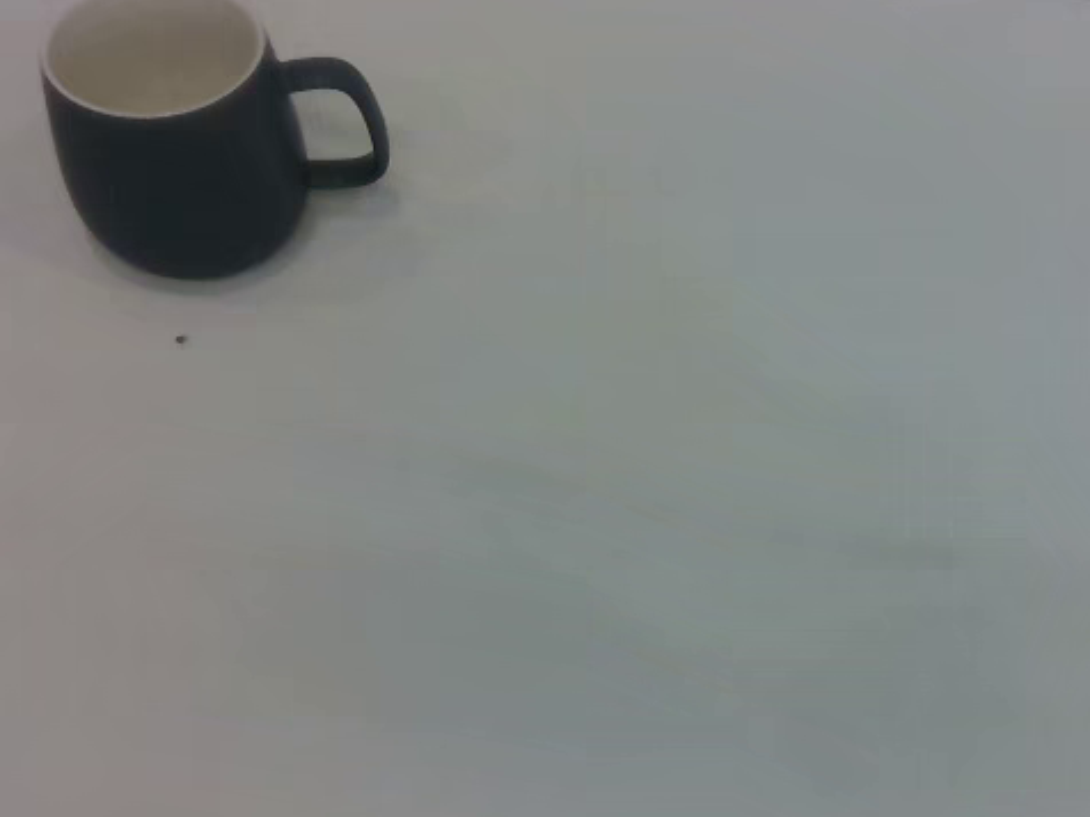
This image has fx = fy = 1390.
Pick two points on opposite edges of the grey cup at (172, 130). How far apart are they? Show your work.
Actual size ≈ 10.0 cm
Edges: (74, 203), (275, 56)
Size in the image = sqrt((275 - 74)^2 + (203 - 56)^2) = 249 px
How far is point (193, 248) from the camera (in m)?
0.547
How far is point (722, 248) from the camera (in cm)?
60.0
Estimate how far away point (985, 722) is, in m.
0.501
